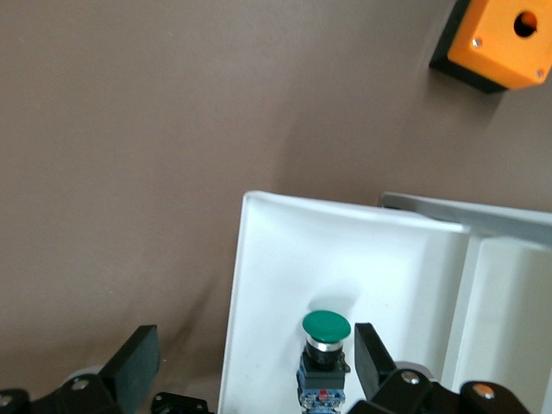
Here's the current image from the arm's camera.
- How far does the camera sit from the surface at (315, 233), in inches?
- The depth is 10.7 in.
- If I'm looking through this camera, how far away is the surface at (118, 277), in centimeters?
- I'd estimate 34.2 cm.
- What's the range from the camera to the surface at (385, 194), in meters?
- Somewhere near 0.350 m.
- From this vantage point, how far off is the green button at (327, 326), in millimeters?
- Roughly 256 mm.
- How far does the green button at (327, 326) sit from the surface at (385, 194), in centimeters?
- Roughly 16.0 cm in a straight line.
